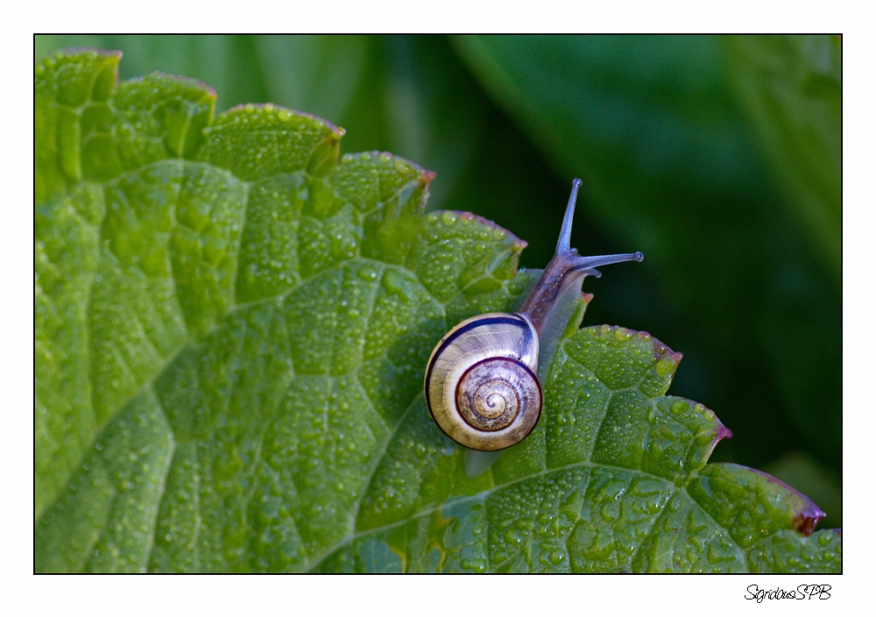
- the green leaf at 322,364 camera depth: 13.9 cm
